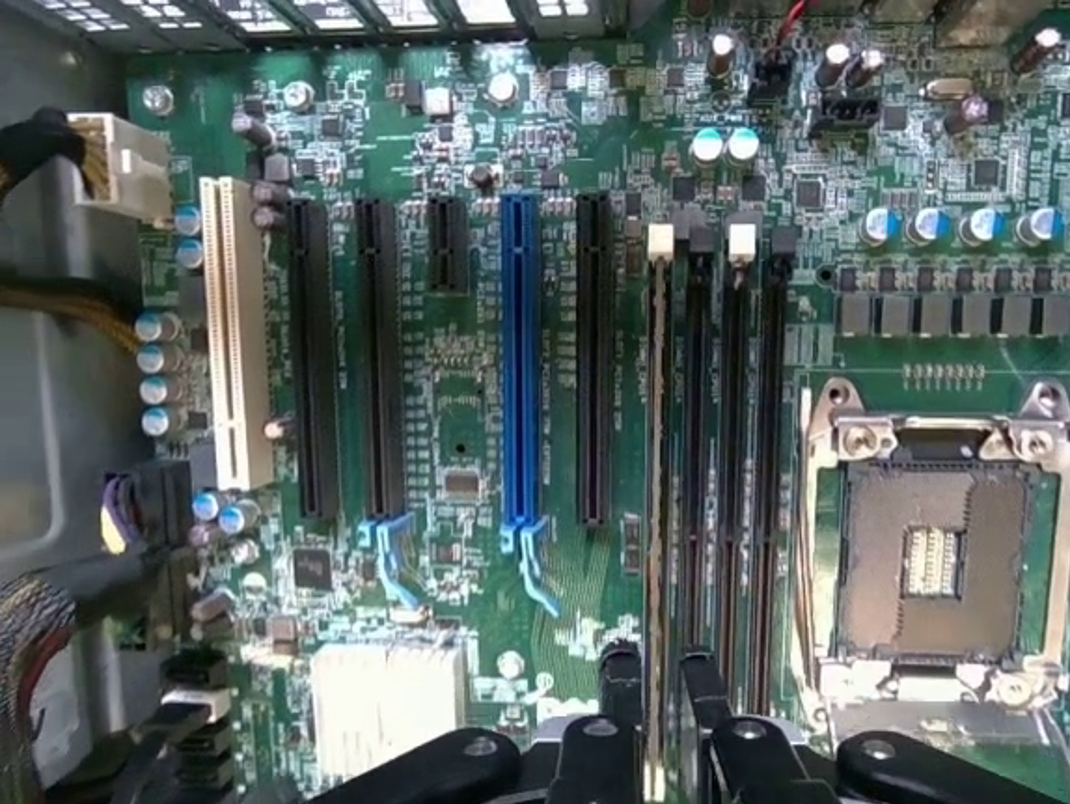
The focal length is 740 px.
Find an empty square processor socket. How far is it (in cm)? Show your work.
Location: (931, 562)
Edges: (927, 661), (938, 463)
Apparent span = sqrt((938 - 927)**2 + (661 - 463)**2) = 198 px
Actual span ~ 5.7 cm
Depth = focal length * actual span / apparent span = 740 * 5.7 / 198 = 21.3 cm
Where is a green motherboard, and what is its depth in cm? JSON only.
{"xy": [468, 374], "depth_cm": 21.2}
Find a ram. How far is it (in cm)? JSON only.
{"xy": [657, 485], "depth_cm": 20.7}
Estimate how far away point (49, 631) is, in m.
0.152
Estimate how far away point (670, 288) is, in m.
0.199
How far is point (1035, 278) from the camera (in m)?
0.194
